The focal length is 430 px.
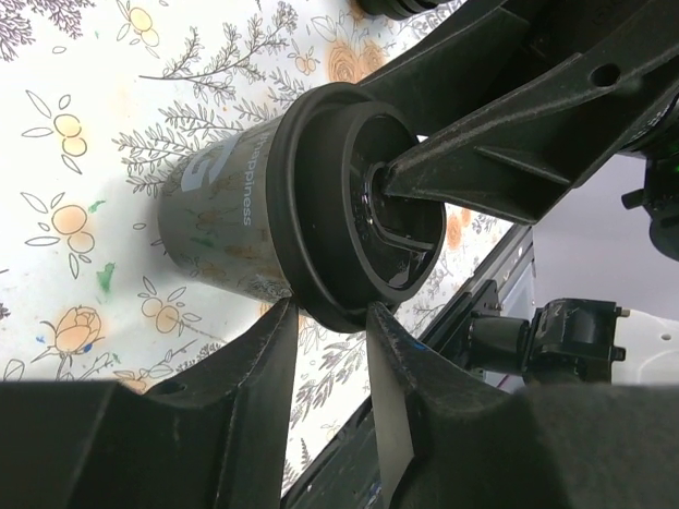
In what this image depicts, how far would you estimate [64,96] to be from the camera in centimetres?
16.5

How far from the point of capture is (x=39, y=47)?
0.518 feet

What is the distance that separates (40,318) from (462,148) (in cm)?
16.8

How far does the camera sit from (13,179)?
0.497 ft

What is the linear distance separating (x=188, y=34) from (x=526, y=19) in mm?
156

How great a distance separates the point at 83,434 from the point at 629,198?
309mm

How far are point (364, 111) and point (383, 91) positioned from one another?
0.04 metres

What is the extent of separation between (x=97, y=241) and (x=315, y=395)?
0.17 metres

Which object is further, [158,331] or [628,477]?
[158,331]

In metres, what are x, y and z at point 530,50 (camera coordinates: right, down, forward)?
(0.084, -0.089, 0.188)

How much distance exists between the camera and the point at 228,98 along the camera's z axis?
0.23m

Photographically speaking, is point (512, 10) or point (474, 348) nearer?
point (512, 10)

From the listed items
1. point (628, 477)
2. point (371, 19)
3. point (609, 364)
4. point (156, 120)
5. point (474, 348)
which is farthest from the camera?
point (474, 348)

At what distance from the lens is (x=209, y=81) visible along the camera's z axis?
0.713 feet

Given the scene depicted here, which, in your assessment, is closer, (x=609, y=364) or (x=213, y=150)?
(x=213, y=150)

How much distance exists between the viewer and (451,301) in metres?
0.46

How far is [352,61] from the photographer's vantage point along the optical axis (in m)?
0.31

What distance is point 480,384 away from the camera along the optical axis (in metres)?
0.08

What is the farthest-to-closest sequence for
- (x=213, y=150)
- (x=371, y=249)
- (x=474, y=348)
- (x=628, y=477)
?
(x=474, y=348)
(x=213, y=150)
(x=371, y=249)
(x=628, y=477)

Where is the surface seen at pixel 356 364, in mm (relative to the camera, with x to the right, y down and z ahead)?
(13, 83, 323)

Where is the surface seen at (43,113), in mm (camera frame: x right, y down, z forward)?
(-112, -53, 159)

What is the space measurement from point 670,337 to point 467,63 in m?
0.33

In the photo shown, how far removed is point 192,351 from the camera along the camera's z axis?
0.21 meters
